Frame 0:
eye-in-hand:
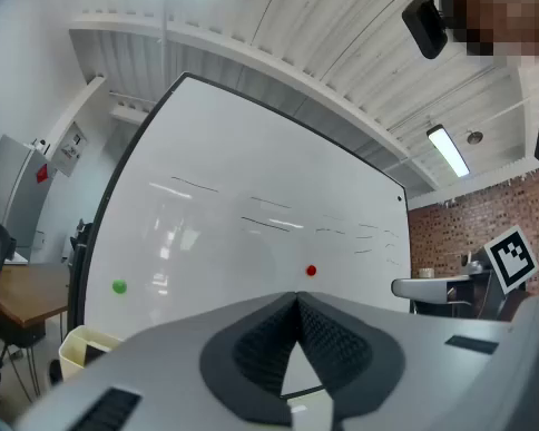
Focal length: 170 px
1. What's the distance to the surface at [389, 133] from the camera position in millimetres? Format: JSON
{"value_mm": 1878}
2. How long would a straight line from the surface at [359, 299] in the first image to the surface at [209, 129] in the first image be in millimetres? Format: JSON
{"value_mm": 808}
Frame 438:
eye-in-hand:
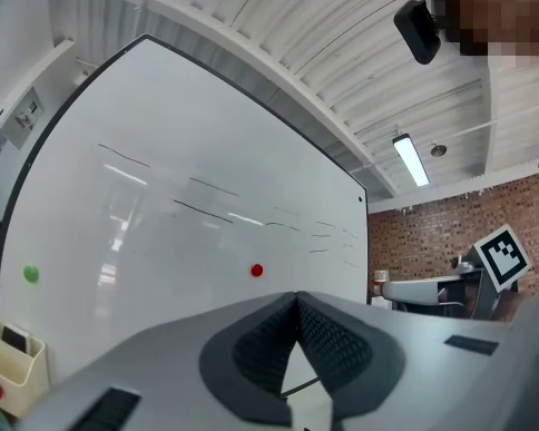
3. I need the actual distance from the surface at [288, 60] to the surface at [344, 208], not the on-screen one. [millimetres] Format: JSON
{"value_mm": 1714}
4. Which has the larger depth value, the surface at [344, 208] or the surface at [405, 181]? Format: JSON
{"value": "surface at [405, 181]"}
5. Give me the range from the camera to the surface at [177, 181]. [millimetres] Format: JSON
{"value_mm": 375}
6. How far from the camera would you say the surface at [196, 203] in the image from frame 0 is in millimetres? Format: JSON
{"value_mm": 432}
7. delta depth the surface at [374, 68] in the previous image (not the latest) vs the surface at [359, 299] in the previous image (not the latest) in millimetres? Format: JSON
{"value_mm": 622}
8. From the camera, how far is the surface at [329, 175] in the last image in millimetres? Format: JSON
{"value_mm": 753}
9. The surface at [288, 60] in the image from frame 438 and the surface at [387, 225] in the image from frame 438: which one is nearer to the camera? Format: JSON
{"value": "surface at [288, 60] in the image from frame 438"}
